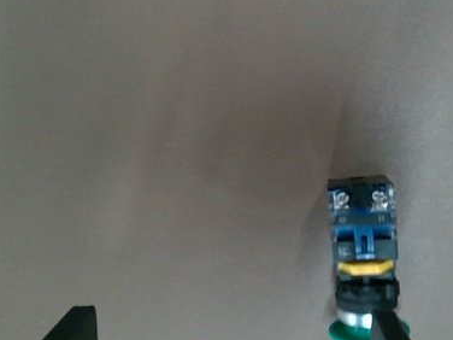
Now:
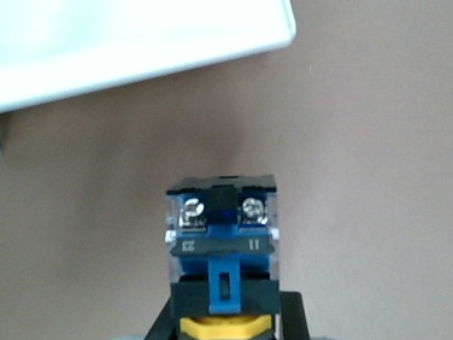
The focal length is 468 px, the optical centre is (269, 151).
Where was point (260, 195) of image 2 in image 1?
moved
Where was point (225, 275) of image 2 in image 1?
moved
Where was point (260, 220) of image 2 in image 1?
moved
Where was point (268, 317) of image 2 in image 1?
moved
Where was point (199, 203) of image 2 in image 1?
moved
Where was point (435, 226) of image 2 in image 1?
out of view
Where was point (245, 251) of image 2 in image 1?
moved
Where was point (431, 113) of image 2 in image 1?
out of view
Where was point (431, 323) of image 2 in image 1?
out of view
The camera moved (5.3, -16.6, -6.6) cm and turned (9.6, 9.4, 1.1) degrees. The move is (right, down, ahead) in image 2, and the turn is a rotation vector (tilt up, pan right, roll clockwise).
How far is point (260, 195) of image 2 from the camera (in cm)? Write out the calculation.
In image 1: it moved, so can't triangulate
Estimated depth ≈ 12.4 cm
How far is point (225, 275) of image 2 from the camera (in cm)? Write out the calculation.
In image 1: it moved, so can't triangulate
Estimated depth ≈ 12.1 cm
